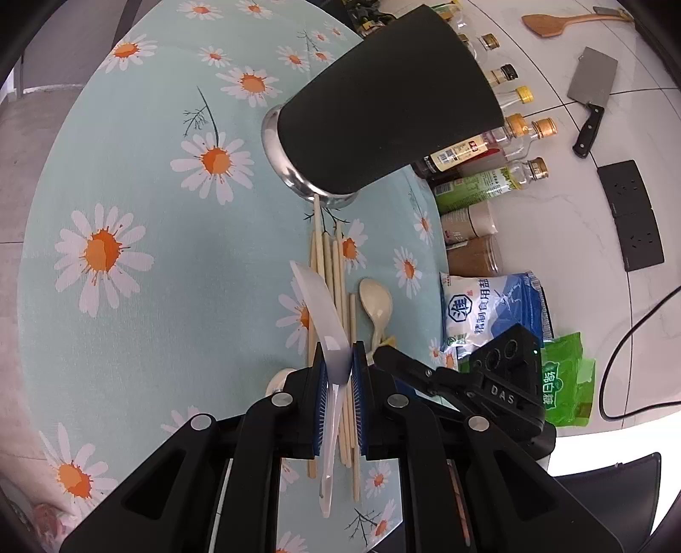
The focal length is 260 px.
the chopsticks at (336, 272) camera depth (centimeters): 21.3
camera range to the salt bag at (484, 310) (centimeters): 33.8
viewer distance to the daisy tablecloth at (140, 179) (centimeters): 11.4
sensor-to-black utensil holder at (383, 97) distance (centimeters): 12.8
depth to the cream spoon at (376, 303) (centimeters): 23.4
